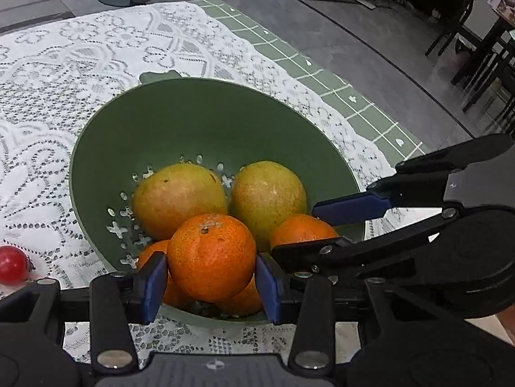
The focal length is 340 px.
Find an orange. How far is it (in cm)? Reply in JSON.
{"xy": [211, 251], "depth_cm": 14.0}
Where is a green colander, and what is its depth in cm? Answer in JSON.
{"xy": [219, 125], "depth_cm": 29.5}
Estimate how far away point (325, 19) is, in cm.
200.1
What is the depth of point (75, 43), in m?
0.409
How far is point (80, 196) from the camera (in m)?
0.187
